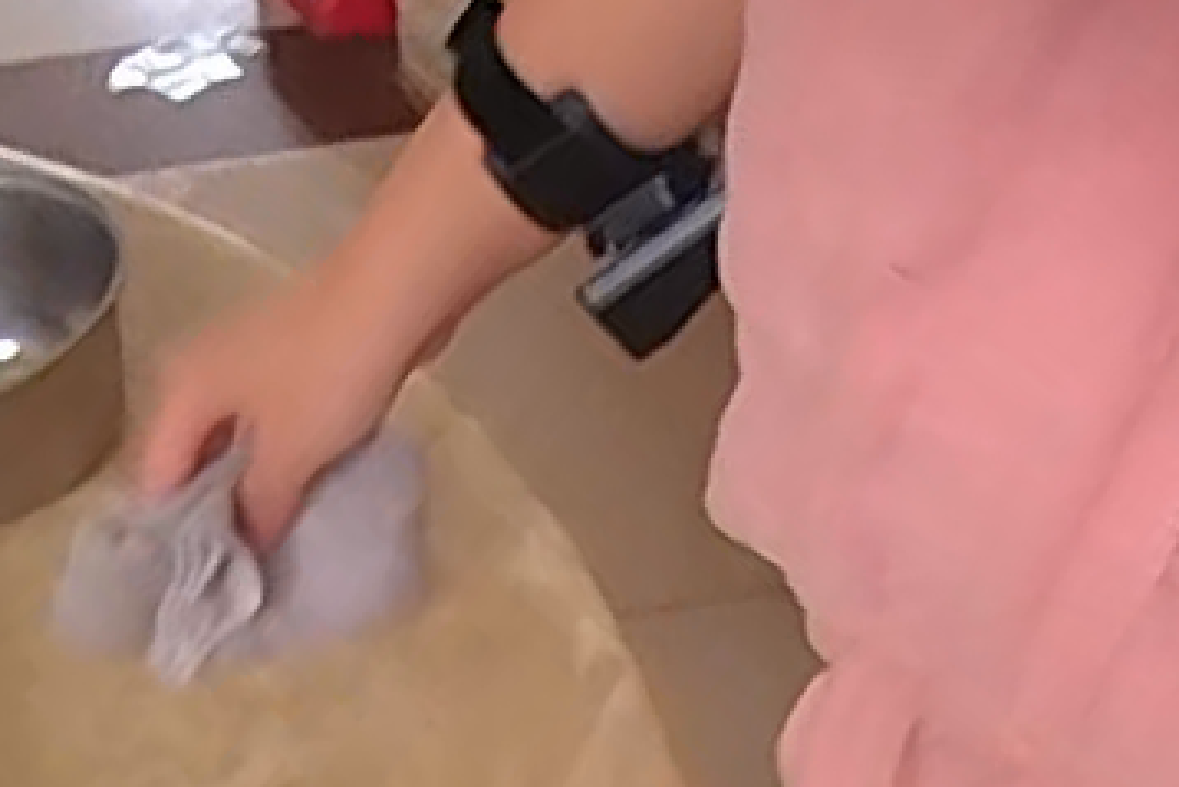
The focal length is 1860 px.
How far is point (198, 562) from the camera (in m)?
0.58
